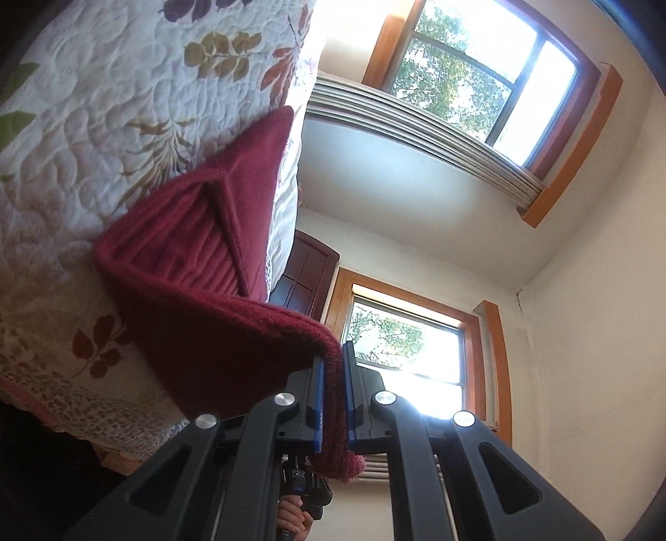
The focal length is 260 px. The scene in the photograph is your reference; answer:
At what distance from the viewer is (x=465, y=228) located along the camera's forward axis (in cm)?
215.3

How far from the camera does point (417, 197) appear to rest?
6.765 feet

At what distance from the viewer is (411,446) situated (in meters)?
0.055

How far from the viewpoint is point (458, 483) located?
47 mm

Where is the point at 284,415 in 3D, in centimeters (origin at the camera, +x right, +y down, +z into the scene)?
(-1.5, 4.1, 7.0)

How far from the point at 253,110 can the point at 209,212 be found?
5.05 inches

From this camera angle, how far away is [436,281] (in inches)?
90.61

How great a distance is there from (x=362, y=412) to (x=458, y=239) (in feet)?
8.401

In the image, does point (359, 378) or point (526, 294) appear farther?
point (526, 294)

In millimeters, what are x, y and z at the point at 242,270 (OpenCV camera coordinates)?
(-130, -18, 350)

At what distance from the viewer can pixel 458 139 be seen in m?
1.506

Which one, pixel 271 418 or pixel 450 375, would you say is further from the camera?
pixel 450 375

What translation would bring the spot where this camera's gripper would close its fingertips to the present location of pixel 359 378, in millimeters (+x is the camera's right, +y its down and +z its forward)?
(10, 2, -38)

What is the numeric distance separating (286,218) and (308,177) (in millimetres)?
959

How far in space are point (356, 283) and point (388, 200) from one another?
0.815 m

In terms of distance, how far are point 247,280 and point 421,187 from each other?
1999 millimetres

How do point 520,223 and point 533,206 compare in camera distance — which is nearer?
point 533,206

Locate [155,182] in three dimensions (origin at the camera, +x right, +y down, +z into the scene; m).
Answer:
(-0.141, -0.080, 0.155)

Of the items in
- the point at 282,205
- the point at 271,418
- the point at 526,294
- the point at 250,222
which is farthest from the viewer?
the point at 526,294

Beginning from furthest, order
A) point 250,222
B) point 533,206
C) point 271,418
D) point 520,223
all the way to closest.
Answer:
point 520,223 → point 533,206 → point 250,222 → point 271,418

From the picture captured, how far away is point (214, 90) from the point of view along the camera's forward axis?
0.153m

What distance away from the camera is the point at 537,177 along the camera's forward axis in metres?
1.604

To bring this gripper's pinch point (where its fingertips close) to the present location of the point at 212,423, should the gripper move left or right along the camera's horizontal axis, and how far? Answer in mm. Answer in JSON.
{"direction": "left", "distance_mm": 37}

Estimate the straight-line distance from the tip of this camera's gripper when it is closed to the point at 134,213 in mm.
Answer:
170

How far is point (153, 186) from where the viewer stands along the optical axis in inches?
6.08

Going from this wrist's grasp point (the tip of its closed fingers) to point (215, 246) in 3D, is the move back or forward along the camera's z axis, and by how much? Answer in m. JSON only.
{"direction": "forward", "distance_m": 0.141}

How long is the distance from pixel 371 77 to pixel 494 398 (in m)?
2.570
